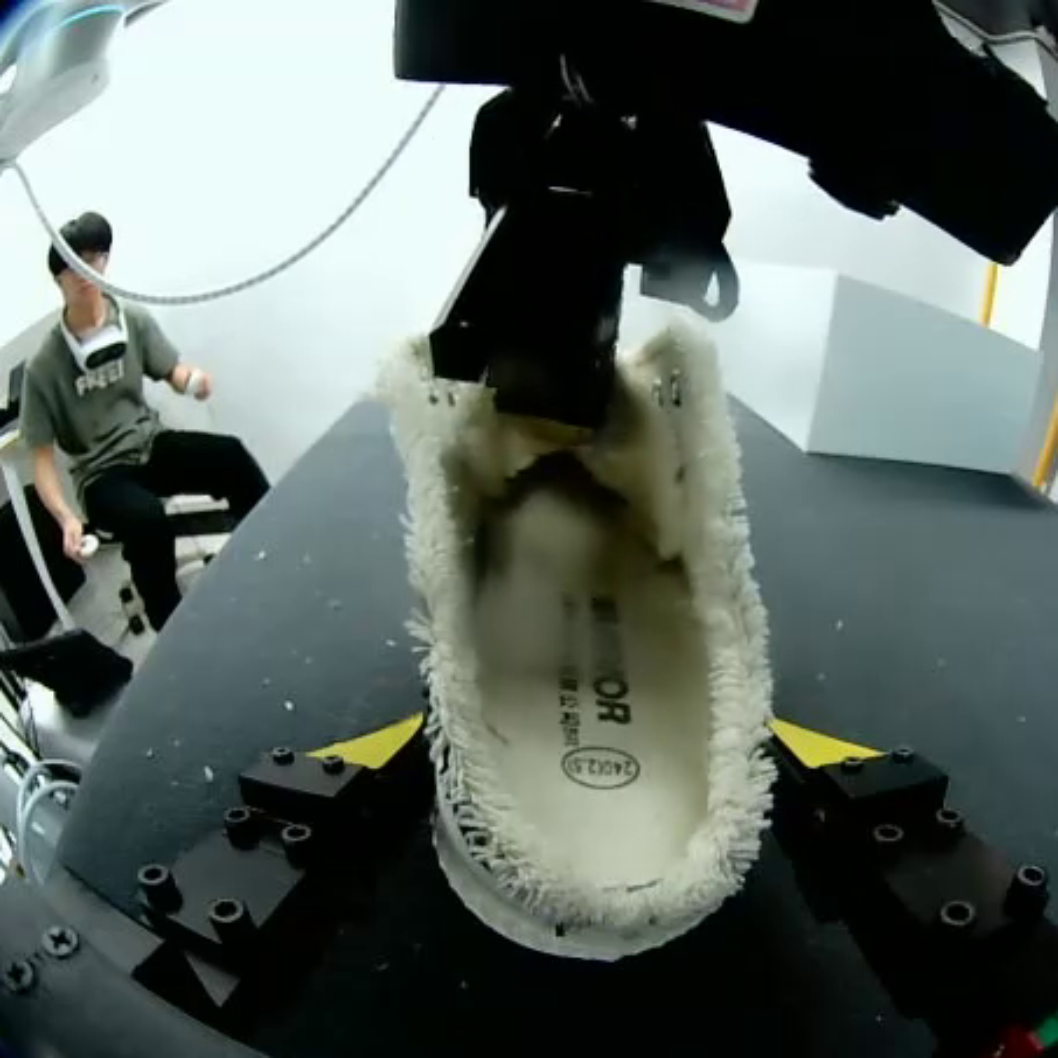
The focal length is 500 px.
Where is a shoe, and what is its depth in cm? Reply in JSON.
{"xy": [603, 816], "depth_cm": 9.1}
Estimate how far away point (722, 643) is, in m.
0.102
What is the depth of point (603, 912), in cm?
6.9
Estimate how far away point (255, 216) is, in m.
0.984
